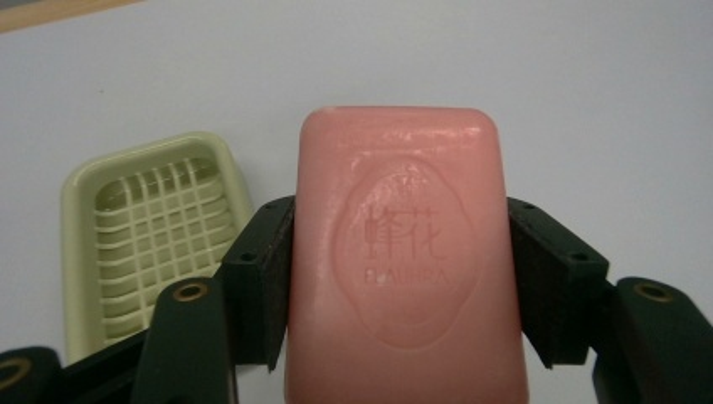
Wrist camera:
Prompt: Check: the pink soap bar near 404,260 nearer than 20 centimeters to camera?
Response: Yes.

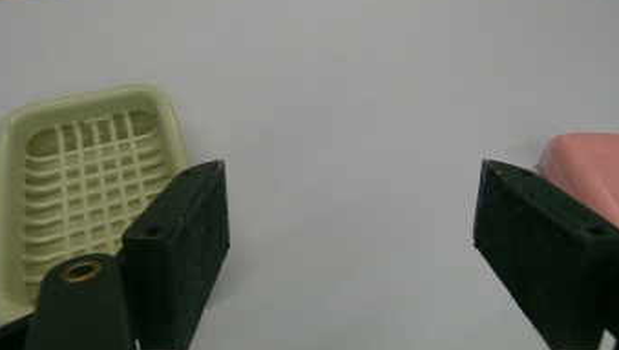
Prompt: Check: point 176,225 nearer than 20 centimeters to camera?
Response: Yes.

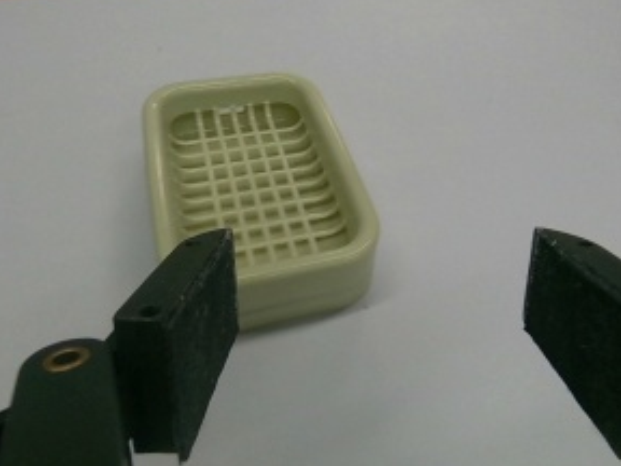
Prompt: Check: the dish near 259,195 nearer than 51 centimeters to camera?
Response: Yes.

